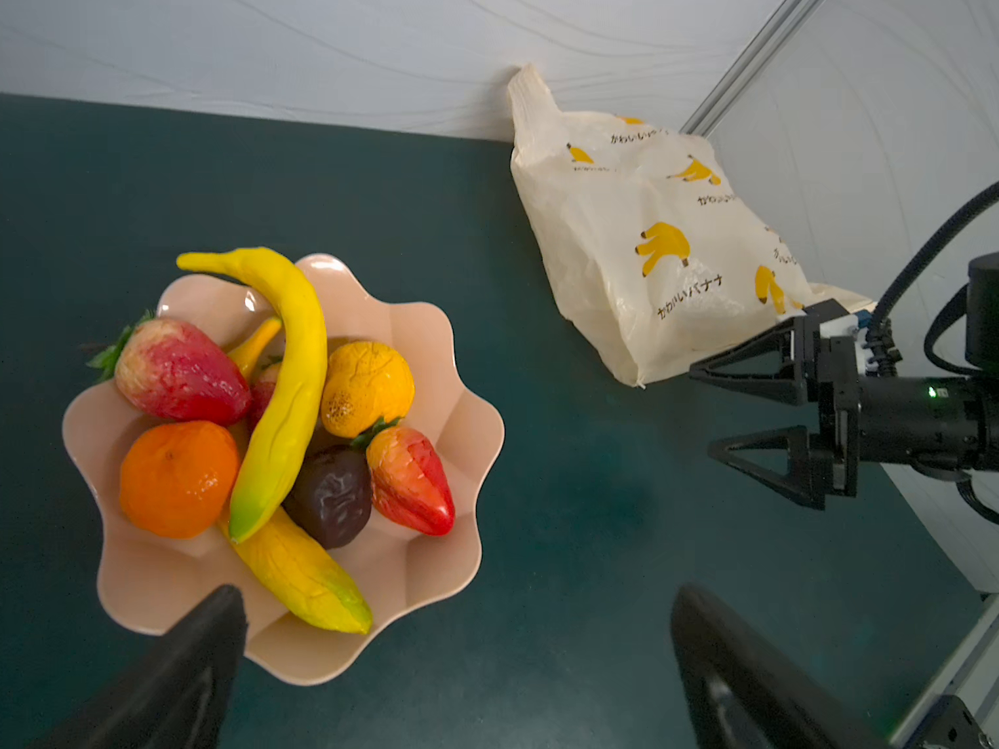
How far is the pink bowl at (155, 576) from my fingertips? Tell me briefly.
8 inches away.
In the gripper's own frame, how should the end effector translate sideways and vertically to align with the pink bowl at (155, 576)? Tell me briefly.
Go 6 inches left and 4 inches down.
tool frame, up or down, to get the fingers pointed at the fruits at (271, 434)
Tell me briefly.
Move down.
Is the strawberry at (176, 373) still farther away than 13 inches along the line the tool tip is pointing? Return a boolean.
False
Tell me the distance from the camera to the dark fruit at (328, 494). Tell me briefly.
About 10 inches.
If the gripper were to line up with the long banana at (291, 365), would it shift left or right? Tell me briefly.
Left for the long banana at (291, 365).
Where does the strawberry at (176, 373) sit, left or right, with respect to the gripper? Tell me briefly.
Left!
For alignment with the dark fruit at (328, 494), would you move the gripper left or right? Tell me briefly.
It's left for the dark fruit at (328, 494).
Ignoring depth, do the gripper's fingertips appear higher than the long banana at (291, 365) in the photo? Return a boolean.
False.
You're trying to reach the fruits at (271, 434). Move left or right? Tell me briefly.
Left.
